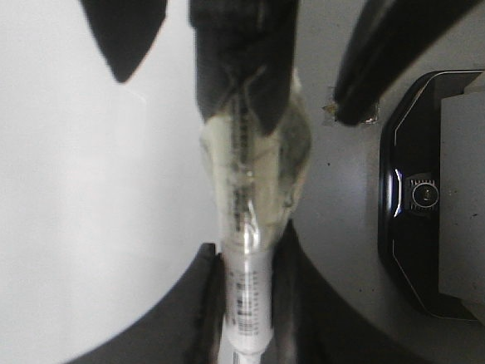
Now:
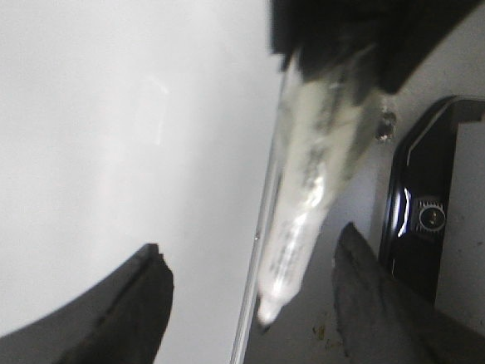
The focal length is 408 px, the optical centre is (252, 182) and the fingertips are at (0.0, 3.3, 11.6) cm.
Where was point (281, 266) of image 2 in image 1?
[243, 317]
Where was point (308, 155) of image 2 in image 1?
[234, 197]
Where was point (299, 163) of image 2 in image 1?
[228, 206]
